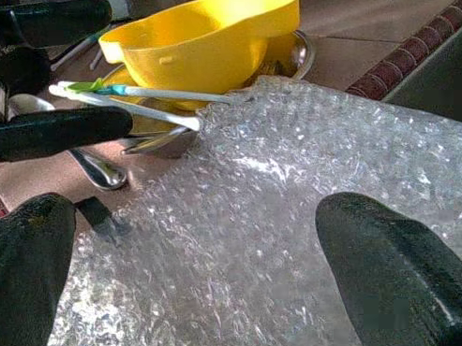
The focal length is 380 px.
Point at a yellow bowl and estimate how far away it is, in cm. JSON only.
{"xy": [201, 45], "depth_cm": 22.4}
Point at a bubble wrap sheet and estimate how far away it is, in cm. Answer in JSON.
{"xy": [201, 309], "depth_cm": 12.3}
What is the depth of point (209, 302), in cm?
12.3
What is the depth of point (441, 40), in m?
0.276
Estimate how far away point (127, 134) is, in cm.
20.2
